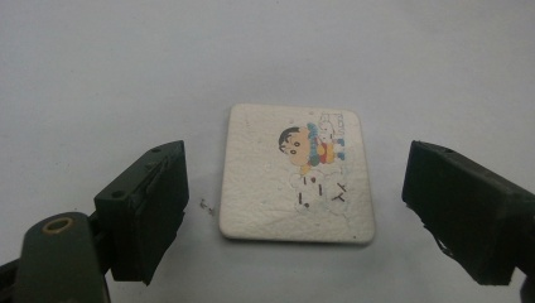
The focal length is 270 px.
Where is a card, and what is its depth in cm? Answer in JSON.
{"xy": [295, 197], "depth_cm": 10.3}
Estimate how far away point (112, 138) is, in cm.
11.9
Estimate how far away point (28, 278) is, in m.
0.046
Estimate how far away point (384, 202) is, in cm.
11.2
